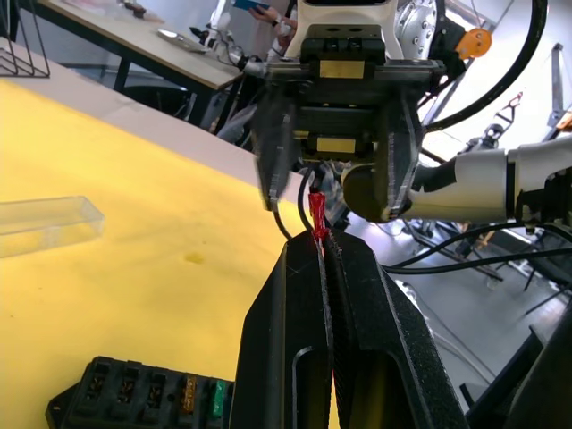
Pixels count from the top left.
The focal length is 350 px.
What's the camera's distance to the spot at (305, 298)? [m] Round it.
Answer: 0.07 m
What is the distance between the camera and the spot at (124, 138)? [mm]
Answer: 502 mm
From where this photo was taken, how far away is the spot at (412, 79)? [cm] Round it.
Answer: 16 cm
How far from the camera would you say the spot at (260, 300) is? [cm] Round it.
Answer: 7 cm
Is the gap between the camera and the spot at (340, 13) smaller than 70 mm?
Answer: nope
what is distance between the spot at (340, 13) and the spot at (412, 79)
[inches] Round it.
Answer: 2 in
